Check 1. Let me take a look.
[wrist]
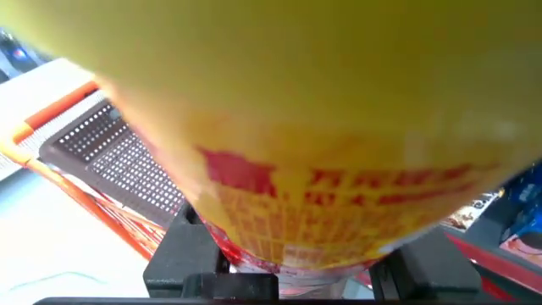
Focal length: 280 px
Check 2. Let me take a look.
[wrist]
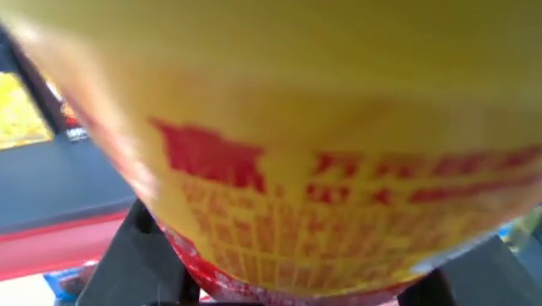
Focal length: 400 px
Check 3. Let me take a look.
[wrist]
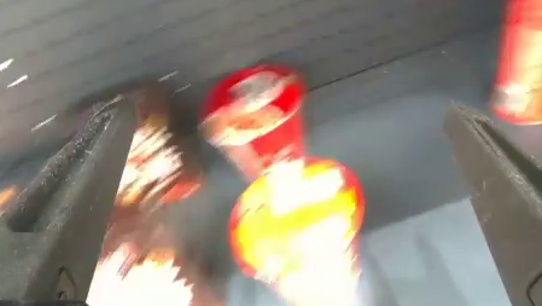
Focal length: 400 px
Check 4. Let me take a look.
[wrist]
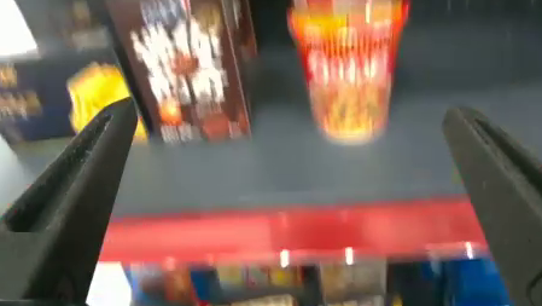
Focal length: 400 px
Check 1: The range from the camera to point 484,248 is 69.4 cm.
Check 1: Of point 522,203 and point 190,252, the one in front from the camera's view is point 190,252.
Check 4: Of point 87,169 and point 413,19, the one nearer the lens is point 87,169.
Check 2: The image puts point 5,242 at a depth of 31.1 cm.
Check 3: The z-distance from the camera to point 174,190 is 46.9 cm.
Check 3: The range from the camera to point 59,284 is 7.6 cm.
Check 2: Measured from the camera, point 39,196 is 32.8 cm away.
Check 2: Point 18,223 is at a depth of 31.2 cm.
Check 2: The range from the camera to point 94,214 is 31.8 cm.
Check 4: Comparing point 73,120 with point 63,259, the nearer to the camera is point 63,259.
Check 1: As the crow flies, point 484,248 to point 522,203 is 14.0 cm.
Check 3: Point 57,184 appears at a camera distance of 8.6 cm.
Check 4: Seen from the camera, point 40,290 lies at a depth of 7.1 cm.
